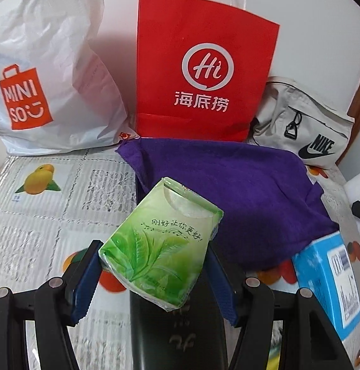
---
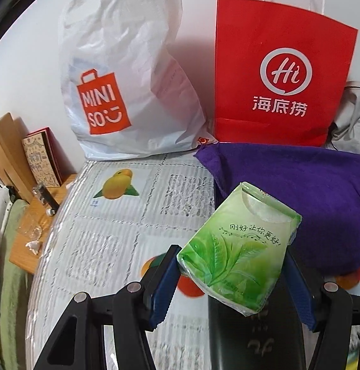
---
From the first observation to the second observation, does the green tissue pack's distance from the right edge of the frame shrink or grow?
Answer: Shrink
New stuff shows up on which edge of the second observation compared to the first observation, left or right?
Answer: Left
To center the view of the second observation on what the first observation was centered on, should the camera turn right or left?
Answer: Right
